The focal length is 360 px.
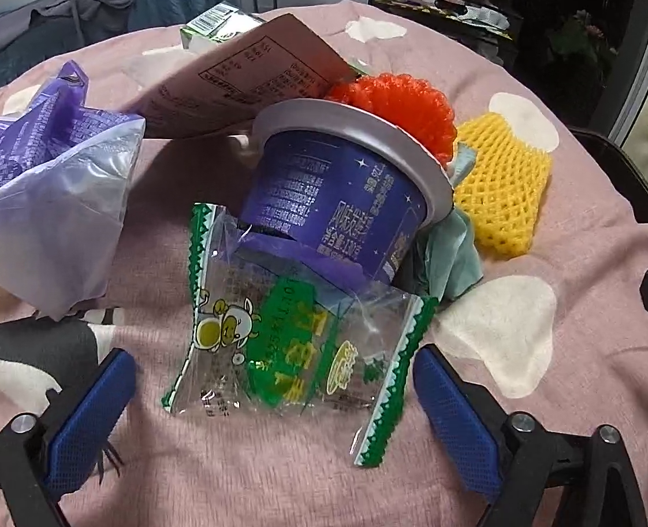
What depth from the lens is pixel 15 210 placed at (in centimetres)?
7.8

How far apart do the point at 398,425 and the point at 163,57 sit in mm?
186

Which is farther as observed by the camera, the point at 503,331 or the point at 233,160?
the point at 233,160

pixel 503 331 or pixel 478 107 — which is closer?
pixel 503 331

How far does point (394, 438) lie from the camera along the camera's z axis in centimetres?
10.5

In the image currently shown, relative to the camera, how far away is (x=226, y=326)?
10.0 centimetres

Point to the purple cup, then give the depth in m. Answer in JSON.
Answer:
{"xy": [343, 192], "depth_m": 0.114}

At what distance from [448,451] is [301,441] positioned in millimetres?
47

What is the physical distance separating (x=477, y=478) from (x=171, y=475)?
9.1 centimetres

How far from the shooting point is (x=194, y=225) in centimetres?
9.9

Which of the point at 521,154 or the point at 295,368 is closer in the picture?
the point at 295,368

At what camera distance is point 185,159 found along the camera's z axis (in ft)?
0.630

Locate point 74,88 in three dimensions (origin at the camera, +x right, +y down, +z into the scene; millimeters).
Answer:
(-132, -95, 139)

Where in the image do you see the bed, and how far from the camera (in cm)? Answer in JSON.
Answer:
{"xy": [274, 515], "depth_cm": 8.8}

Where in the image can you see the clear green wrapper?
(291, 353)

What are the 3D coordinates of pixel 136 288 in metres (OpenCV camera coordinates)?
(-0.081, 0.012, 0.139)

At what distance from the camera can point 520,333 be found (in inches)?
5.66

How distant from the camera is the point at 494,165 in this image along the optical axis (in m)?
0.202

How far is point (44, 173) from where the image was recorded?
0.081m

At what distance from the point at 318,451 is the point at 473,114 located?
245 mm
